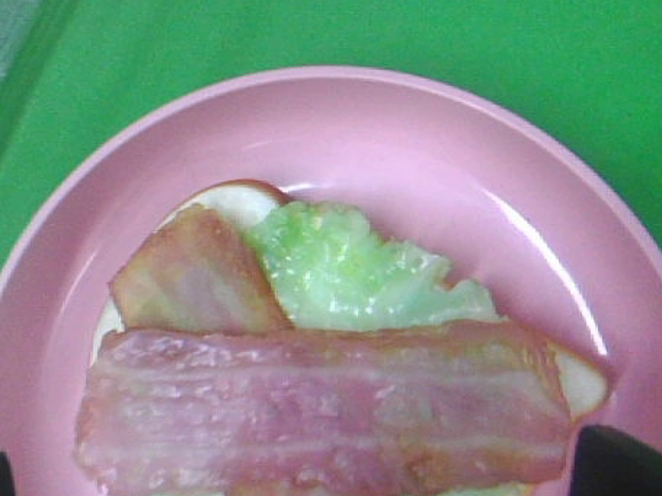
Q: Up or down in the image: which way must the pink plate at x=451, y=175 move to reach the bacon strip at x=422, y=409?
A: down
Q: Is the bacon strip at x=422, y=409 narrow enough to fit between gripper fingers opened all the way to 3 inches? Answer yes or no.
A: Yes.
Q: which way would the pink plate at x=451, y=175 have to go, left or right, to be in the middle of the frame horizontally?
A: left
